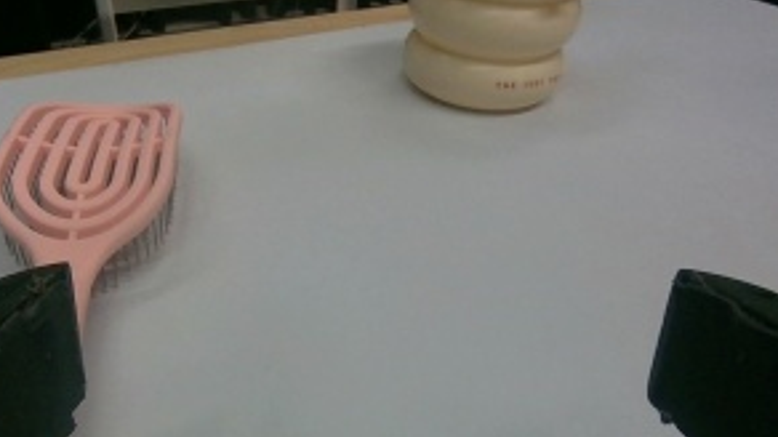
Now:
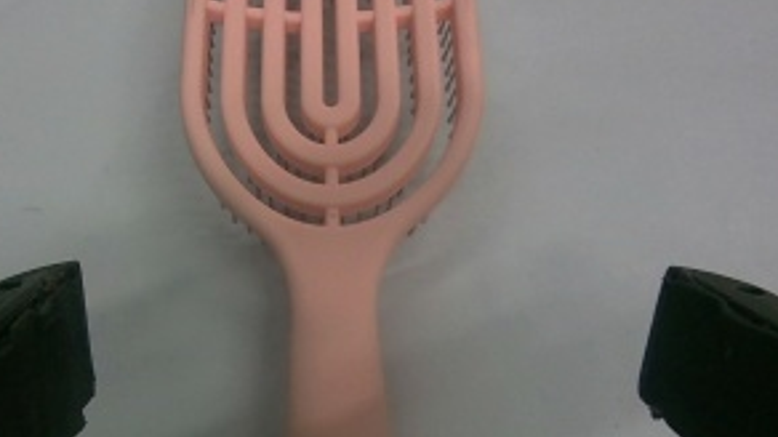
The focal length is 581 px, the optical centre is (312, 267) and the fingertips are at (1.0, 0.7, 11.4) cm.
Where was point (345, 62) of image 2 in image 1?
[96, 166]
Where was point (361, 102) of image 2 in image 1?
[101, 182]
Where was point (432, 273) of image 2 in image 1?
[155, 292]
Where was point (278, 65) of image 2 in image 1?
[54, 166]
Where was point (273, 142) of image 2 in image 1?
[42, 200]
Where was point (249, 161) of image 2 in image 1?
[26, 209]
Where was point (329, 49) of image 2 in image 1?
[88, 162]
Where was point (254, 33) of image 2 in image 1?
[43, 152]
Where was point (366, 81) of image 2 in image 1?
[107, 173]
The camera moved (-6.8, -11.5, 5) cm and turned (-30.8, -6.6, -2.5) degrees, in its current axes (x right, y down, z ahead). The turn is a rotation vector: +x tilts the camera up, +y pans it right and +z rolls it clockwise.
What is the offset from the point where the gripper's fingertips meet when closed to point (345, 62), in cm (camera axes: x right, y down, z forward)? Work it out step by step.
In image 1: (96, 166)
Lens distortion: small
With the camera's turn undone = (96, 166) rotated by (30.8, 6.6, 2.5) degrees = (133, -230)
Disparity in y = -230 - 62 = -292 px
Pixels from centre = -230 - 267 = -497 px
Depth = (focal length * move down - pixels from centre * move ahead) / disparity = (581 * (-11.5) - (-497) * 5) / (-292) = (-6681.5 - (-2485)) / (-292) = -4196.5 / (-292) = 14.4 cm
Right of the camera = (x - centre x) * depth / focal length = (345 - 312) * 14.4 / 581 = 0.8 cm
Down from the camera = (y - centre y) * depth / focal length = (62 - 267) * 14.4 / 581 = -5.1 cm
Offset = (right, down, depth) - fingertips = (0.8, -5.1, 14.4) - (1.0, 0.7, 11.4) = (-0.2, -5.8, 3.0) cm
Would closing now pinch that exact spot? no
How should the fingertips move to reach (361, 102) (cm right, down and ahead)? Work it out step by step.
In image 1: (101, 182)
Lens distortion: small
With the camera's turn undone = (101, 182) rotated by (30.8, 6.6, 2.5) degrees = (142, -204)
Disparity in y = -204 - 102 = -306 px
Pixels from centre = -204 - 267 = -471 px
Depth = (focal length * move down - pixels from centre * move ahead) / disparity = (581 * (-11.5) - (-471) * 5) / (-306) = (-6681.5 - (-2355)) / (-306) = -4326.5 / (-306) = 14.1 cm
Right of the camera = (x - centre x) * depth / focal length = (361 - 312) * 14.1 / 581 = 1.2 cm
Down from the camera = (y - centre y) * depth / focal length = (102 - 267) * 14.1 / 581 = -4.0 cm
Offset = (right, down, depth) - fingertips = (1.2, -4.0, 14.1) - (1.0, 0.7, 11.4) = (0.2, -4.7, 2.7) cm
Would closing now pinch that exact spot? no
